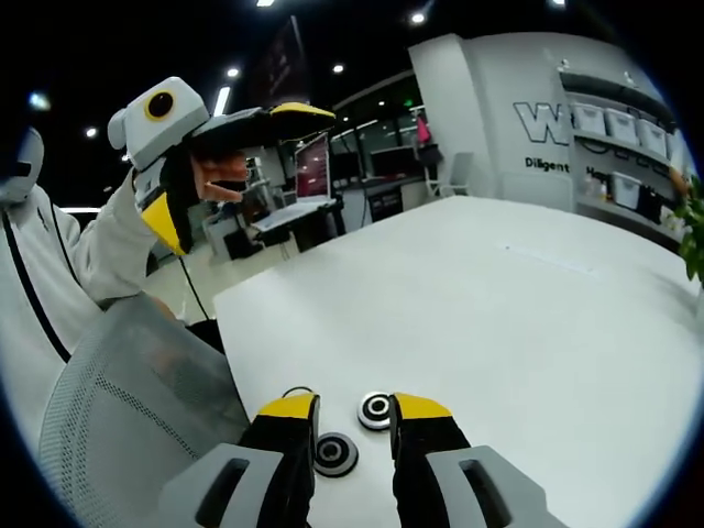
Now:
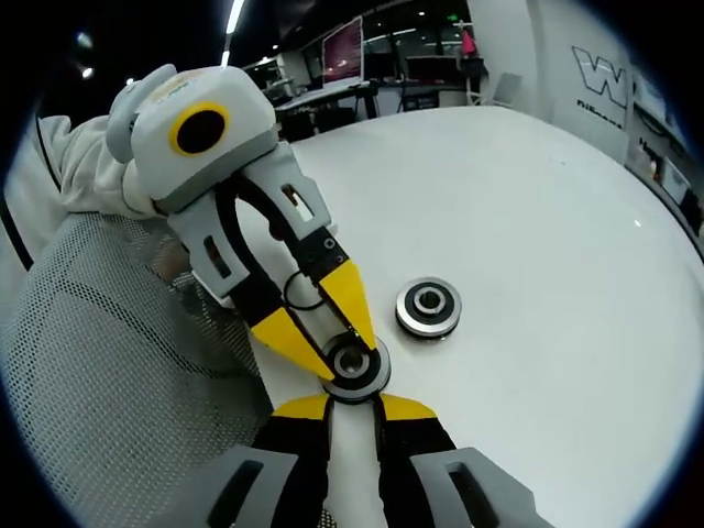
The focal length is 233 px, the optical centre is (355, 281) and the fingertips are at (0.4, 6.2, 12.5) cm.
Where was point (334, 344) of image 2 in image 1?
[319, 441]
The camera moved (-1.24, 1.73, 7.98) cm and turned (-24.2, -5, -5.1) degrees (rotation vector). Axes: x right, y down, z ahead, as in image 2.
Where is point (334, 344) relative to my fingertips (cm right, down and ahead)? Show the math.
Match in image 1: (319, 441)
Lens distortion: too large to triangulate
Depth ≈ 13.2 cm
Right of the camera = (x − centre x) × depth ÷ focal length = (334 − 355) × 13.2 ÷ 233 = -1.2 cm
Down from the camera = (y − centre y) × depth ÷ focal length = (344 − 281) × 13.2 ÷ 233 = 3.6 cm
From the fingertips = (right, down, depth) − fingertips = (-1.2, 3.6, 13.2) − (0.4, 6.2, 12.5) = (-1.6, -2.6, 0.7) cm
Is that point where the fingertips would close? no
